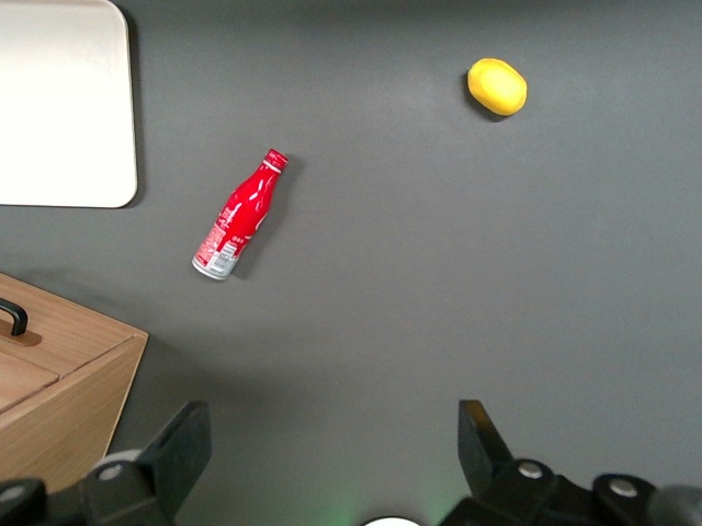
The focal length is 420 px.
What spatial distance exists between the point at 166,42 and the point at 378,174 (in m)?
0.33

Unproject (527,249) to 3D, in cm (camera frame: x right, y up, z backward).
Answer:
(24.1, 2.0, -59.5)

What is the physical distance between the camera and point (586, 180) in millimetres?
579

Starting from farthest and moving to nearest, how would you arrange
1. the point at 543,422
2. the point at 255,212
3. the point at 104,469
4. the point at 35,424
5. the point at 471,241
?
the point at 543,422, the point at 471,241, the point at 255,212, the point at 35,424, the point at 104,469

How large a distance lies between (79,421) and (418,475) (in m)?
0.47

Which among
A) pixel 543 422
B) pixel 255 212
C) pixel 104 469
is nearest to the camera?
pixel 104 469

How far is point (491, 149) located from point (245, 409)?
51.8cm

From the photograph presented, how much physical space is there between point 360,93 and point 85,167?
392mm

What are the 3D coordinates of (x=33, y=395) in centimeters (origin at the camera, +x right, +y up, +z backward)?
(-31.9, -13.0, -41.4)

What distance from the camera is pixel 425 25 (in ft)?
1.80

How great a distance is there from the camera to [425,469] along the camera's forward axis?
649 mm

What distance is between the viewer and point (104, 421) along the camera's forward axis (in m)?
0.57

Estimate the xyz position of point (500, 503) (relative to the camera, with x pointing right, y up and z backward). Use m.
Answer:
(0.028, -0.046, -0.081)

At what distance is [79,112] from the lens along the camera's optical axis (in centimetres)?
56.7

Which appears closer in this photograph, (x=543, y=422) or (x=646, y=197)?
(x=646, y=197)

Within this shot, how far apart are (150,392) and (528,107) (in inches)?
26.68

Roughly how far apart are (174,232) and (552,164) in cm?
53.3

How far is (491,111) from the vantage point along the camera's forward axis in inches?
22.26

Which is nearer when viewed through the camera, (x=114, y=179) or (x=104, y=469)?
(x=104, y=469)

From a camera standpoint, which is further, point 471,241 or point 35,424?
point 471,241

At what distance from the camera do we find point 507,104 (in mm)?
525

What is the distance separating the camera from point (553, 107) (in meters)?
0.56

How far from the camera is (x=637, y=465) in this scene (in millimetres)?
647
